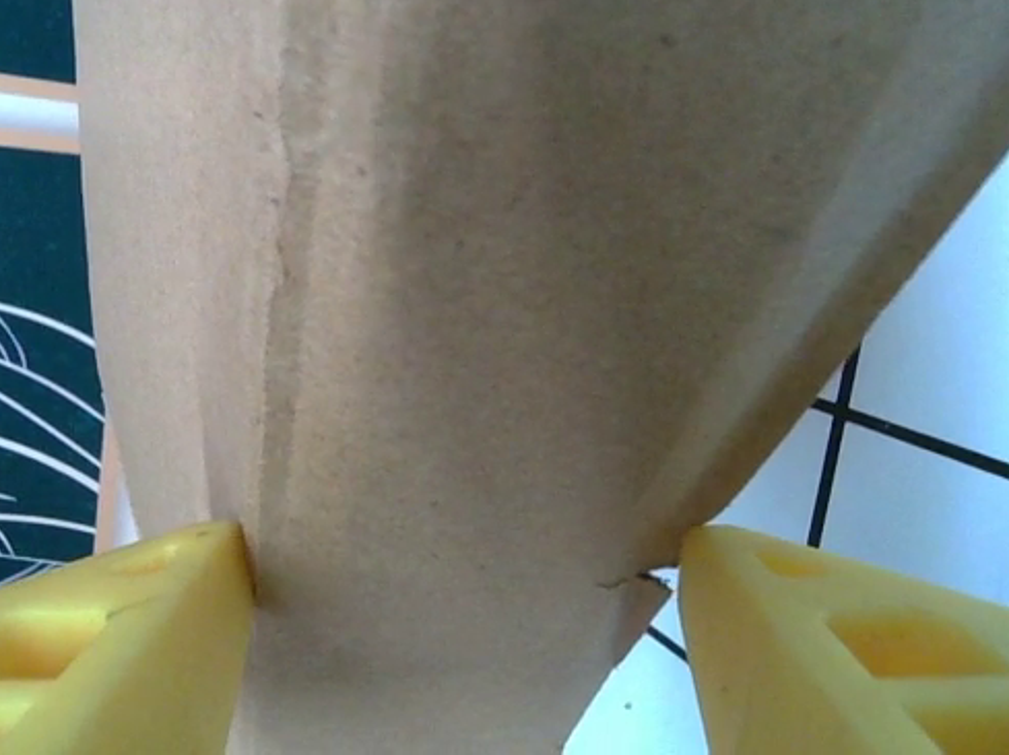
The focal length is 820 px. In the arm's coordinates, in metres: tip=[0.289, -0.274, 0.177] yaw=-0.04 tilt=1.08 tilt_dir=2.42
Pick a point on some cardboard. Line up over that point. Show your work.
Cardboard: at (535, 106)
Where the gripper would land: (468, 561)
Gap right in the picture: about 0.038 m
Gap up in the picture: about 0.040 m
Picture right, in the arm's axes = (cos(yaw), sin(yaw)) = (cos(-0.04), sin(-0.04)) = (0.999, -0.040)
Picture up, in the arm's axes = (-sin(yaw), cos(yaw)) = (0.040, 0.999)
Move = gap right * picture right + gap up * picture up = 0.038 * (0.999, -0.040) + 0.040 * (0.040, 0.999) = (0.040, 0.038) m
Goal = tip + move = (0.289, -0.274) + (0.040, 0.038) = (0.329, -0.236) m
Length of the move = sqrt(0.040^2 + 0.038^2) = 0.055 m
Lined up before moving (within 0.02 m)? 0.055 >= 0.02, so no
